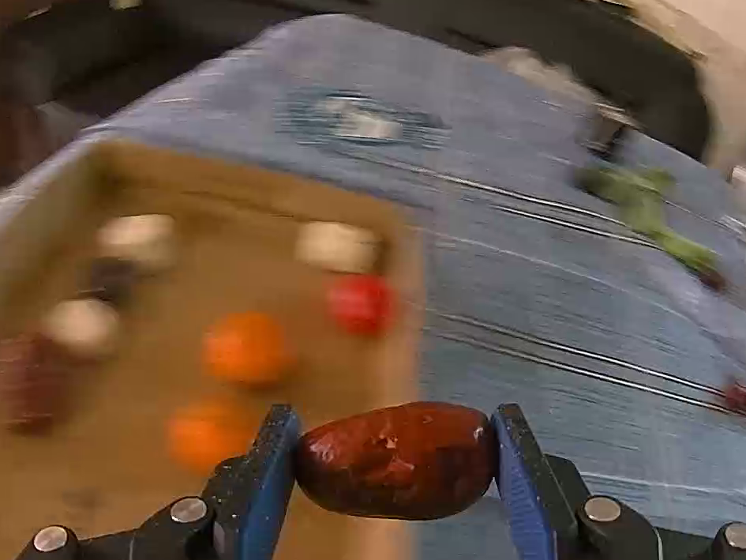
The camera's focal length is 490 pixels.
### If I push the orange at (246,347) from its left side, will it move away from the centre or toward the centre of the photo?
Options: away from the centre | toward the centre
toward the centre

### To make the centring error on the orange at (246,347) worse, should the camera be rotated right or left?
Options: left | right
right

